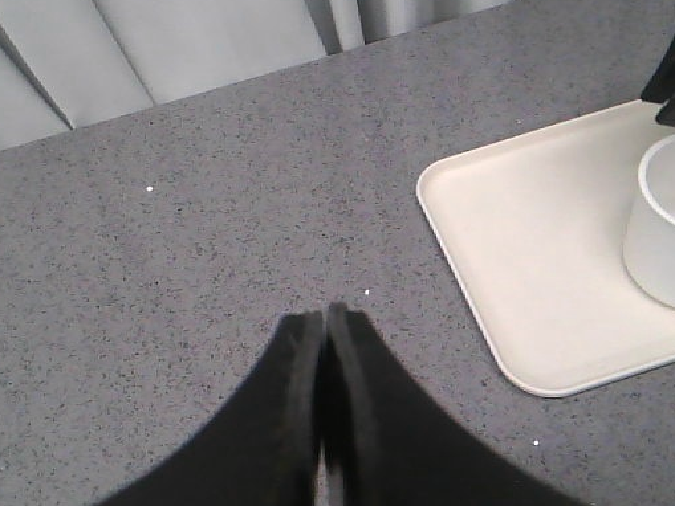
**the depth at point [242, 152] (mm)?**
Point [242, 152] sits about 611 millimetres away.

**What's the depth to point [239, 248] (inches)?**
Looks like 21.4 inches.

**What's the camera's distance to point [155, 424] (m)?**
Looks like 0.462 metres.

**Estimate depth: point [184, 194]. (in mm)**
The camera is 590 millimetres from point [184, 194].

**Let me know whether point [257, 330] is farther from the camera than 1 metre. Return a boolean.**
False

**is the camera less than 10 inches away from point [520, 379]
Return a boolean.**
False

